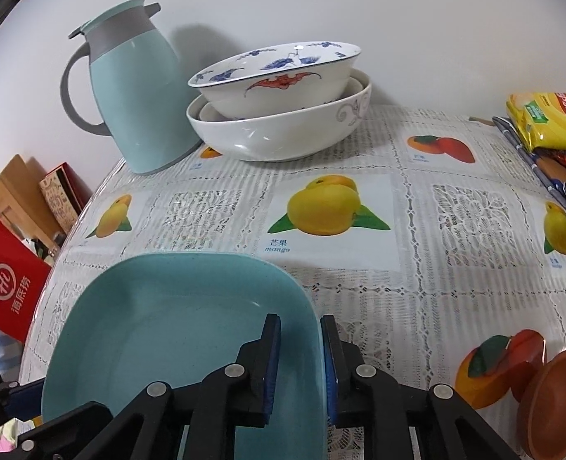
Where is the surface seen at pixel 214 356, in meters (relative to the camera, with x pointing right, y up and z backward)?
(-0.041, -0.071, -0.130)

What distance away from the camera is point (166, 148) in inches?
11.59

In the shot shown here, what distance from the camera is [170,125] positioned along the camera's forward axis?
28.1 centimetres

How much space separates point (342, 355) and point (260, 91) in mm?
191

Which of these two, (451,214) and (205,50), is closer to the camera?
(451,214)

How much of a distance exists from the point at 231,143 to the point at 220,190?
51mm

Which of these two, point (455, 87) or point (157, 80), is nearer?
point (157, 80)

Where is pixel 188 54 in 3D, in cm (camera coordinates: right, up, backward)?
(-14.9, 27.5, -30.5)

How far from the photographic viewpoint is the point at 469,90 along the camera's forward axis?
27.3 centimetres

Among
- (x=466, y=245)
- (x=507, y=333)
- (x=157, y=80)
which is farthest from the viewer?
(x=157, y=80)

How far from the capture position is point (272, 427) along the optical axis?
0.321ft

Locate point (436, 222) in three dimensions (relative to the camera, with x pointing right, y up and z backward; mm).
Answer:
(118, 9, -172)

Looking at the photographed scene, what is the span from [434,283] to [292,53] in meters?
0.317

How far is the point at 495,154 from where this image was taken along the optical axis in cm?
22.3

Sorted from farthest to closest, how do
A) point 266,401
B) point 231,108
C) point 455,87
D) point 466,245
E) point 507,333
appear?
point 455,87 → point 231,108 → point 466,245 → point 507,333 → point 266,401

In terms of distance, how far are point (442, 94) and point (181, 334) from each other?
0.441 metres

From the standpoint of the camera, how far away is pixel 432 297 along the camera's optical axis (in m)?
0.137

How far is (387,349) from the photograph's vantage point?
123mm

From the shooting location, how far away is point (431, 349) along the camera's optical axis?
11.6 centimetres

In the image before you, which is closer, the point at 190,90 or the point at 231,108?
the point at 231,108

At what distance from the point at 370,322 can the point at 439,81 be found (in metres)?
0.367

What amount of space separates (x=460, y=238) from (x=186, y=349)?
0.207m

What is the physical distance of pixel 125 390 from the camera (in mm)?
110
